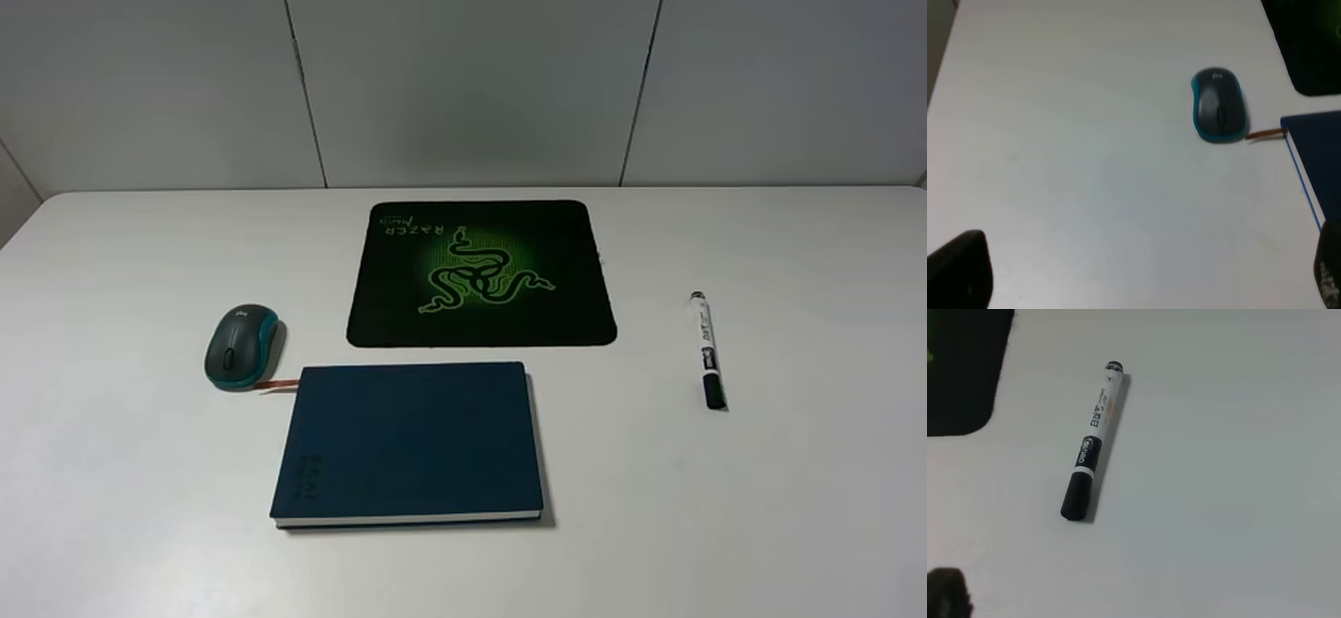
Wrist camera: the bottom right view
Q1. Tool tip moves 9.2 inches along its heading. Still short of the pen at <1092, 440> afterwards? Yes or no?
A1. Yes

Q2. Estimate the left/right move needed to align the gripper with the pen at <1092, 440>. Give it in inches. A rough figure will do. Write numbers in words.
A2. Left three inches

